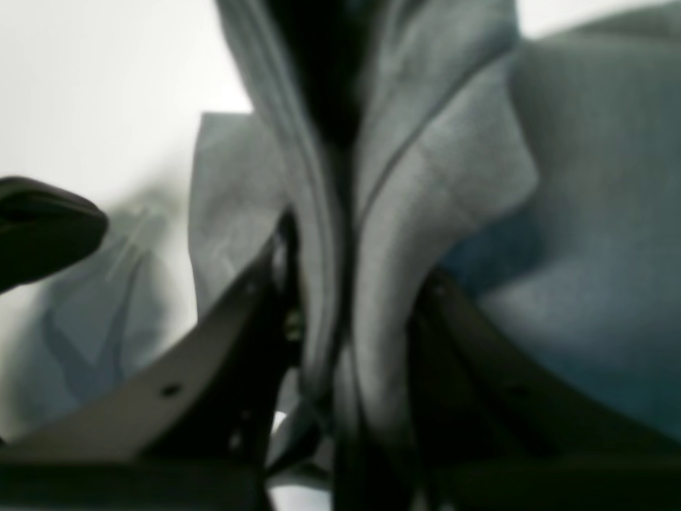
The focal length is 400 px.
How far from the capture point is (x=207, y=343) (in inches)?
2.74

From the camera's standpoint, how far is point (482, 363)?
0.065m

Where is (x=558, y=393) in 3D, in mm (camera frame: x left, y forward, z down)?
(-32, 58, 20)

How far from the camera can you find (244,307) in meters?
0.080

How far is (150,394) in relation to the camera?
57mm

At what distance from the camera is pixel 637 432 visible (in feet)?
0.167

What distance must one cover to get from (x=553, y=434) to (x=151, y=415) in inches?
2.05

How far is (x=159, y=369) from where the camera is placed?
2.48 inches

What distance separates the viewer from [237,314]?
3.07 inches

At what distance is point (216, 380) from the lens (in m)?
0.061

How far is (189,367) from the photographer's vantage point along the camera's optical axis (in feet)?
0.207

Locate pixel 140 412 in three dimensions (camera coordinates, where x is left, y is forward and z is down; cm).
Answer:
(2.7, 5.3, 2.1)

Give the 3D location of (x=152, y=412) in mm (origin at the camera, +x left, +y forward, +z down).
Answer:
(25, 53, 21)
